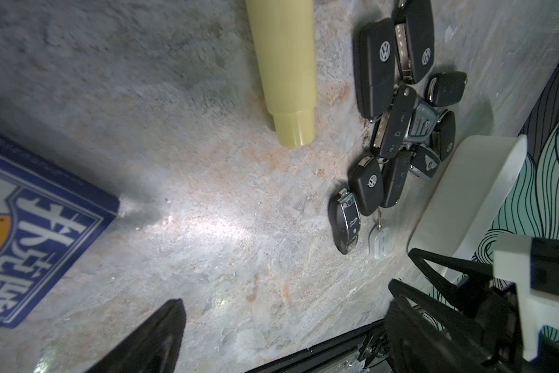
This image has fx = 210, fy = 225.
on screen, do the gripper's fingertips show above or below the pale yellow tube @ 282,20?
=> below
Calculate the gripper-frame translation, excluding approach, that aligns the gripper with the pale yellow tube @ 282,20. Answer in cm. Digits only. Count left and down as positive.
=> 0.1, -10.9
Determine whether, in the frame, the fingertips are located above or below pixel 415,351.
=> above
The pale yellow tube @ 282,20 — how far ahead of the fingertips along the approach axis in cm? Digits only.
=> 5.3
